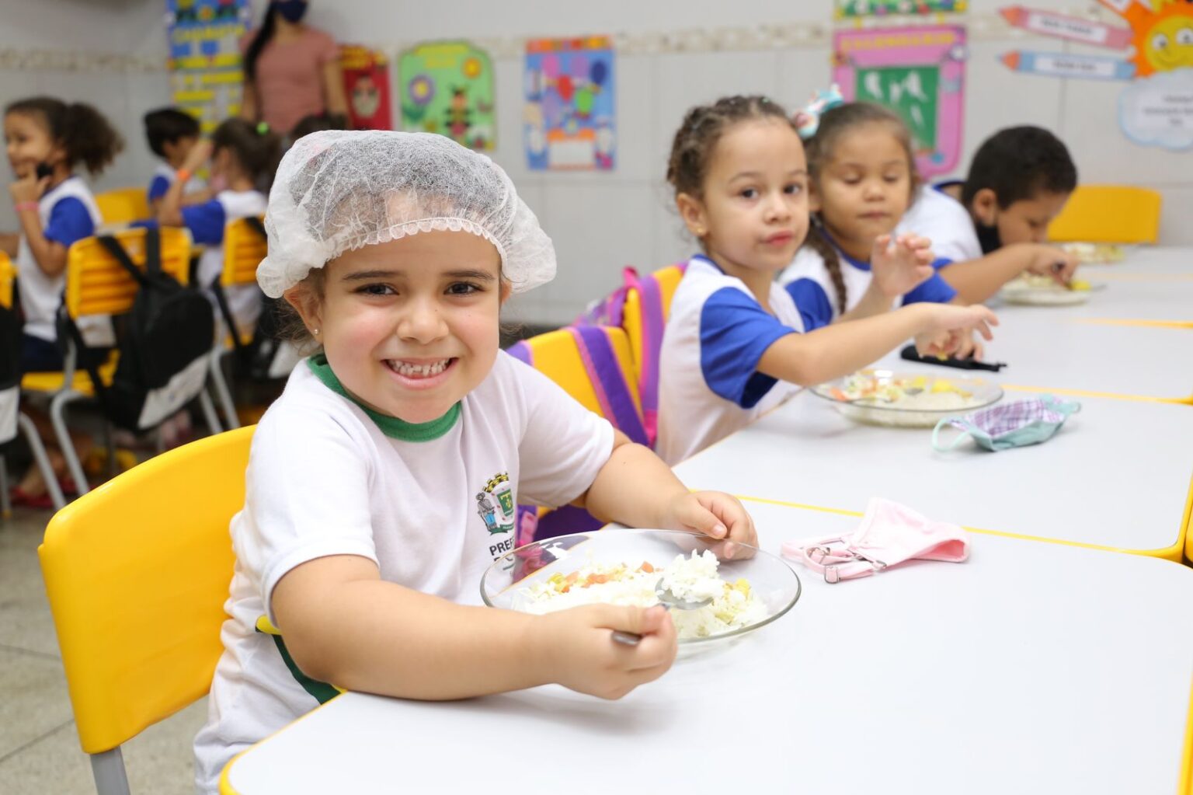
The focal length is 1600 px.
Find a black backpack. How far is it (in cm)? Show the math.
Position in the image: (154, 344)
Endpoints: (144, 430), (156, 229)
Apparent size = √((156 − 144)² + (430 − 229)²) = 201 px
Physical size ≈ 33.5 cm
Depth = focal length × physical size / apparent size = 1600 × 33.5 / 201 = 266.7 cm
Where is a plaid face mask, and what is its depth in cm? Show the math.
Position in the image: (1010, 424)
Endpoints: (932, 438), (1079, 409)
Apparent size = √((1079 − 932)² + (438 − 409)²) = 150 px
Physical size ≈ 13.9 cm
Depth = focal length × physical size / apparent size = 1600 × 13.9 / 150 = 148.3 cm
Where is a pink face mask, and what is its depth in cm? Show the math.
Position in the image: (881, 545)
Endpoints: (785, 556), (964, 532)
Apparent size = √((964 − 785)² + (556 − 532)²) = 181 px
Physical size ≈ 13.4 cm
Depth = focal length × physical size / apparent size = 1600 × 13.4 / 181 = 118.5 cm
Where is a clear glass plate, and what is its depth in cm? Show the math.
Position in the image: (634, 554)
Endpoints: (495, 561), (798, 578)
Apparent size = √((798 − 495)² + (578 − 561)²) = 303 px
Physical size ≈ 22.1 cm
Depth = focal length × physical size / apparent size = 1600 × 22.1 / 303 = 116.7 cm
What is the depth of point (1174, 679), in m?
1.009
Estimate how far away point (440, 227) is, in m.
1.144
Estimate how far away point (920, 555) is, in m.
1.173
